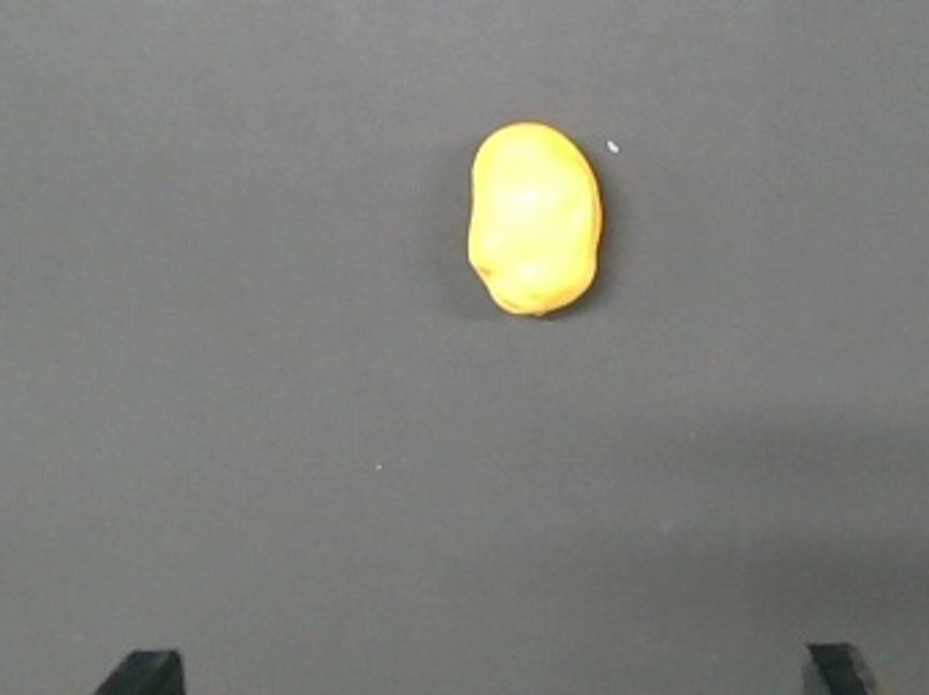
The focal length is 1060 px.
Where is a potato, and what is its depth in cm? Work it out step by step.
Position in the image: (538, 219)
Edges: (530, 314), (541, 123)
Size in pixels = sqrt((541 - 530)^2 + (314 - 123)^2) = 191 px
Actual size ≈ 9.3 cm
Distance from the camera = focal length * actual size / size in pixels = 1060 * 9.3 / 191 = 51.6 cm
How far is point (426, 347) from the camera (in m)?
0.569
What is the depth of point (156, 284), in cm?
57.2
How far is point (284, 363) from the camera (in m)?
0.575
